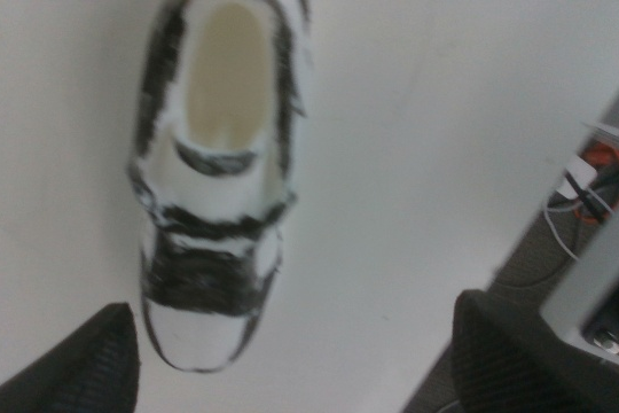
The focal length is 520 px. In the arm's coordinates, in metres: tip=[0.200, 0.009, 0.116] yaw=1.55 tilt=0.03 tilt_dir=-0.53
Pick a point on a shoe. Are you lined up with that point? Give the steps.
Shoe: pixel (211, 239)
Spot straight below the gripper: (294, 184)
Gap right in the picture ≈ -0.025 m
Gap up in the picture ≈ 0.005 m (as if seen from straight overhead; perspective puts the point's pixel below the landing spot)
Picture right, in the arm's axes = (cos(yaw), sin(yaw)) = (cos(1.55), sin(1.55)) = (0.021, 1.000)
Picture up, in the arm's axes = (-sin(yaw), cos(yaw)) = (-1.000, 0.021)
Move = gap right × picture right + gap up × picture up = -0.025 × (0.021, 1.000) + 0.005 × (-1.000, 0.021) = (-0.006, -0.025) m
Target = tip + move = (0.200, 0.009) + (-0.006, -0.025) = (0.194, -0.016) m
Length of the move = √((-0.006)² + (-0.025)²) = 0.026 m
Lined up (within 0.02 m)? 0.026 ≥ 0.02, so no
